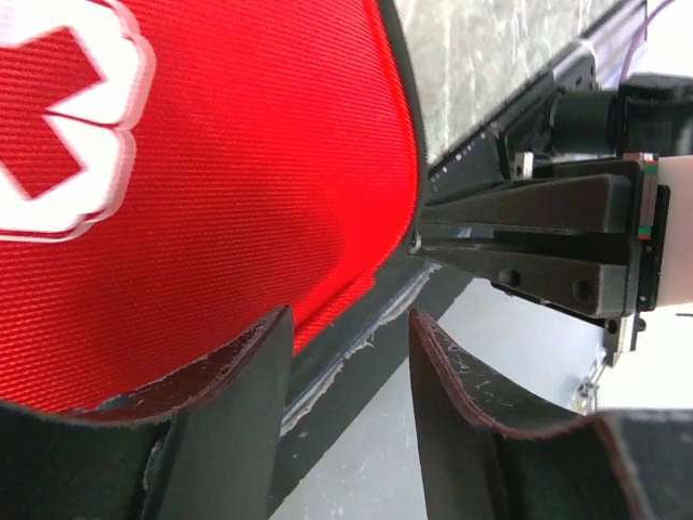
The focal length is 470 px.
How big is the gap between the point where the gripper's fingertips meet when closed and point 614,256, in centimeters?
10.7

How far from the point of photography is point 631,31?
0.577 meters

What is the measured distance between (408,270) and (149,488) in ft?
1.033

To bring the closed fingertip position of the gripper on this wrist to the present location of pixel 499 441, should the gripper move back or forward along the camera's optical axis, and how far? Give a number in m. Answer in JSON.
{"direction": "back", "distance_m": 0.106}

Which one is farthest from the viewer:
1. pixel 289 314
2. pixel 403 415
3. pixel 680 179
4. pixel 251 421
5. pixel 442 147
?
pixel 403 415

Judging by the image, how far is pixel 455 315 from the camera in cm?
41.9

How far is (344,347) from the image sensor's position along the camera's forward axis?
330mm

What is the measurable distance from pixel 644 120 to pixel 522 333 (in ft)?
0.846

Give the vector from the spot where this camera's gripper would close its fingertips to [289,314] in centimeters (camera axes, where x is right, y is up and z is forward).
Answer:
(-1.7, 0.3, -1.4)

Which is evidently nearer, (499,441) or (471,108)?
(499,441)

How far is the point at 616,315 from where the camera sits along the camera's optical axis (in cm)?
17.3

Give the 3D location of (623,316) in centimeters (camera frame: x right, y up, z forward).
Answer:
(10.7, -2.2, 17.4)

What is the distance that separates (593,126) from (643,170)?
291 millimetres

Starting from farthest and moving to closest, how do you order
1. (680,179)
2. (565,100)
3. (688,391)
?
(688,391) > (565,100) > (680,179)

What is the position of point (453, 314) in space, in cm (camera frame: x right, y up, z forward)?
(9.7, -4.9, 41.7)

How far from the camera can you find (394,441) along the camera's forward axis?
39.4cm

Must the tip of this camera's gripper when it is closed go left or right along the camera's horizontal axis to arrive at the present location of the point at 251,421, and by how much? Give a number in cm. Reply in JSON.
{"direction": "left", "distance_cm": 2.0}

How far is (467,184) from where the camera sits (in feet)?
1.291

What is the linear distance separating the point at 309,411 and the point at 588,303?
0.200 meters

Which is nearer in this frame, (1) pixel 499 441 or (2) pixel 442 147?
(1) pixel 499 441

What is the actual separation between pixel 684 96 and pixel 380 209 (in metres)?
0.319

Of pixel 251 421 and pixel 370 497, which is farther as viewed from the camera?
pixel 370 497

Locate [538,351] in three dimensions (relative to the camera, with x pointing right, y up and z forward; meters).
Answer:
(0.244, -0.116, 0.579)

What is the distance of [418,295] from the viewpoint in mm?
372

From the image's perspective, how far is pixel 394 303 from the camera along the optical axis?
355mm

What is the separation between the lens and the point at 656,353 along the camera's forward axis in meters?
0.834

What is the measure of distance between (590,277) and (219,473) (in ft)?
0.504
